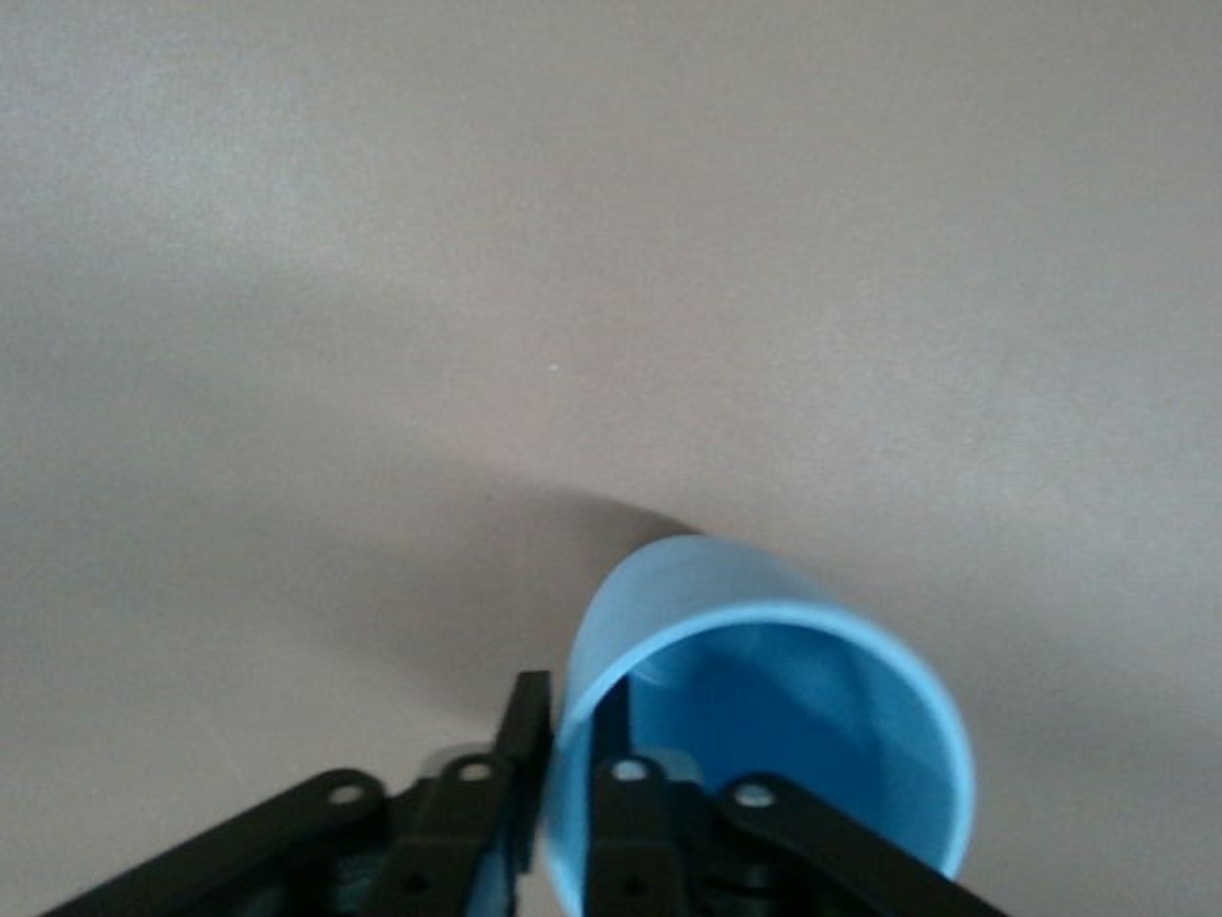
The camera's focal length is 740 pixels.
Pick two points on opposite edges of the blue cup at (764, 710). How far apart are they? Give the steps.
Actual size ≈ 7.4 cm
Endpoints: (558, 732), (946, 692)
Size in pixels = sqrt((946 - 558)^2 + (732 - 692)^2) = 390 px
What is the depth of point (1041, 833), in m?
0.24
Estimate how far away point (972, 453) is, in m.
0.22
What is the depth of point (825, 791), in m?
0.17
